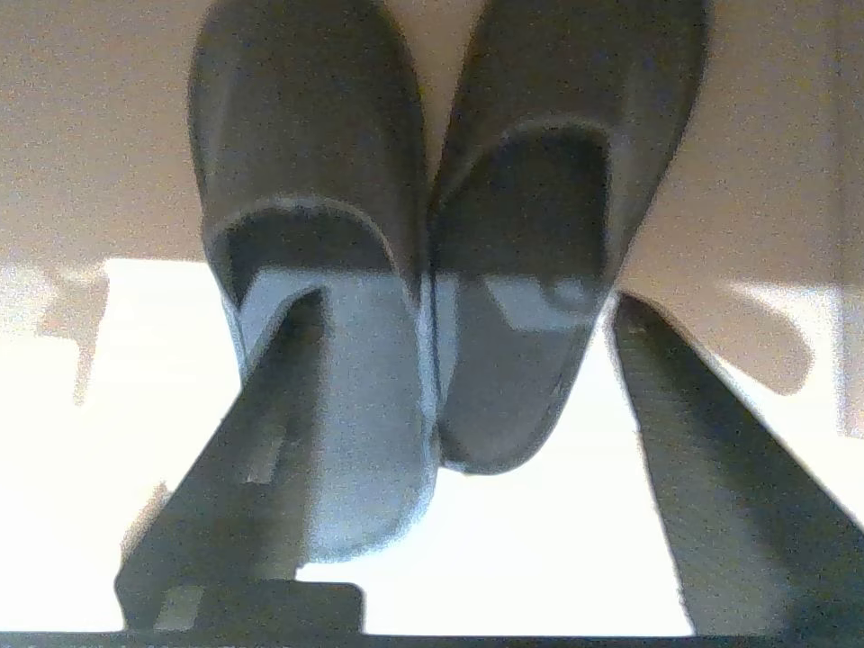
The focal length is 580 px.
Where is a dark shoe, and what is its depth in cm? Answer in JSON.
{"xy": [584, 66], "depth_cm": 26.9}
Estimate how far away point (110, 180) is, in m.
0.285
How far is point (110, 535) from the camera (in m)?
0.272
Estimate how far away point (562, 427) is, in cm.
28.0
